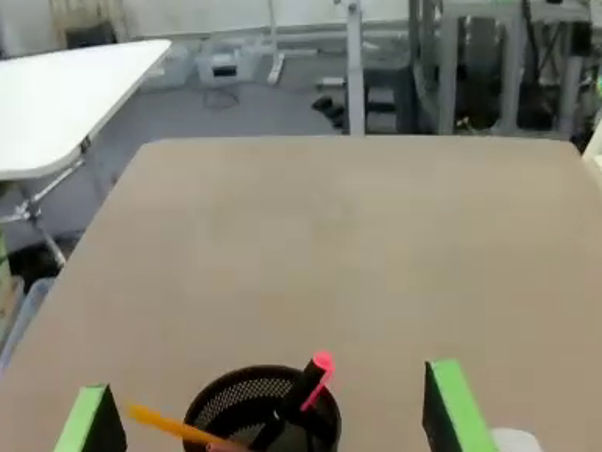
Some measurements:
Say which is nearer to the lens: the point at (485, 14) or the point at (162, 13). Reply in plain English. The point at (485, 14), I think.
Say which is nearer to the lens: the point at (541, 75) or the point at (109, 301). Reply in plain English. The point at (109, 301), I think.
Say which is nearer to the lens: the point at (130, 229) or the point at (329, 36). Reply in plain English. The point at (130, 229), I think.
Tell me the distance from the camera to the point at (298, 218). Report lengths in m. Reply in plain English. It's 0.60 m away.
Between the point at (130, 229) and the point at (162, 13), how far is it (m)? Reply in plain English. approx 3.76 m
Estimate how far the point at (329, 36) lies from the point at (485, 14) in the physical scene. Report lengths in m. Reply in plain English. Around 2.16 m.
